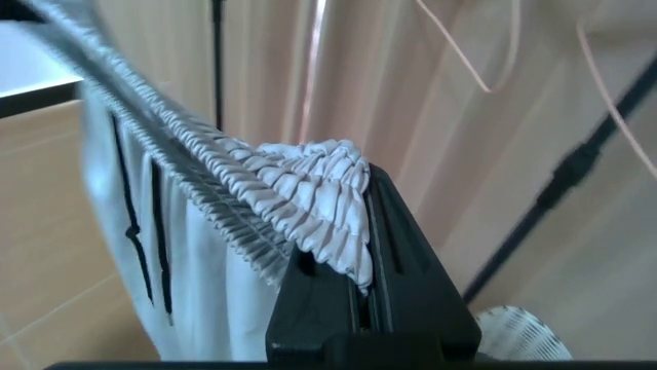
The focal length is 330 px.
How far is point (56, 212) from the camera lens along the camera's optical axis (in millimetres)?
1172

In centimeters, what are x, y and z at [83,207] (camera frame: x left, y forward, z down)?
(87.9, 120.5, 7.6)

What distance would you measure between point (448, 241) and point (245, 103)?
0.710m

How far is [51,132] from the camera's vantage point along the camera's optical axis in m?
1.445

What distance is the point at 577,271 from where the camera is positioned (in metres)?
0.749

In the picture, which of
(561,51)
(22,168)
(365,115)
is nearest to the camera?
(561,51)

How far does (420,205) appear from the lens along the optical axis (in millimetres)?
876

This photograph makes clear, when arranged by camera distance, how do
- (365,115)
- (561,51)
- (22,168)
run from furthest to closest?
1. (22,168)
2. (365,115)
3. (561,51)

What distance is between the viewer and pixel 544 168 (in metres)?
0.663

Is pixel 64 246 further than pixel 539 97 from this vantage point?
Yes

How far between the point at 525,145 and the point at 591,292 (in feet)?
1.320

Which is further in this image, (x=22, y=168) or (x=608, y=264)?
(x=22, y=168)

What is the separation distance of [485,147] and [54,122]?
175.2 cm

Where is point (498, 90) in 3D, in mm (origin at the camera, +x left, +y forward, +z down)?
(-332, 637, -183)

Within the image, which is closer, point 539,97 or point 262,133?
point 539,97

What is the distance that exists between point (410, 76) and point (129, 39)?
947 mm

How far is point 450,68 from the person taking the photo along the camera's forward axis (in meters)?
0.659

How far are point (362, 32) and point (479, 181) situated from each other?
16.45 inches

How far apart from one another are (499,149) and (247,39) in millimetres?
678

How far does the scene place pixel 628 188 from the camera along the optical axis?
606mm

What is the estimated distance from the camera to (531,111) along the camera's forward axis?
624mm

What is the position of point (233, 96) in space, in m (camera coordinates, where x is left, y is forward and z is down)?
(0.284, 1.032, -0.278)

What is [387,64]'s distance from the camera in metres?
0.728
